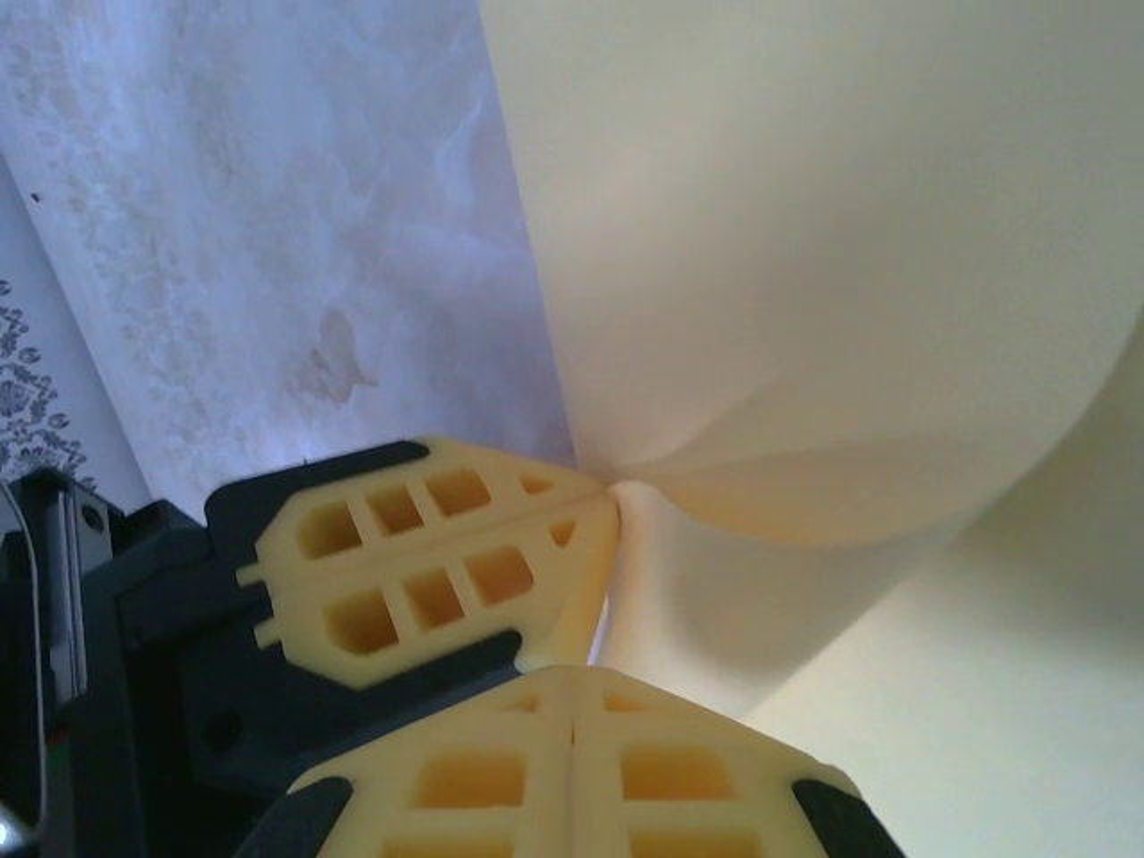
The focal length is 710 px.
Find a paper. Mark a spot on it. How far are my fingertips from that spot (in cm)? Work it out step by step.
Where the fingertips would meet: pixel (577, 702), depth: about 9.3 cm
Paper: pixel (835, 231), depth: about 9.1 cm
Forward = object depth - fingertip depth = 9.1 - 9.3 = -0.2 cm
Right of the fingertips: about 3.4 cm
Down from the fingertips: about -6.2 cm
Total distance = sqrt(forward^2 + right^2 + down^2) = sqrt((-0.2)^2 + 3.4^2 + (-6.2)^2) = 7.1 cm
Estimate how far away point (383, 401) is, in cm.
20.4
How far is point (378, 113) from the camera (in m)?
0.156
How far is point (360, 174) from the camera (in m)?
0.171
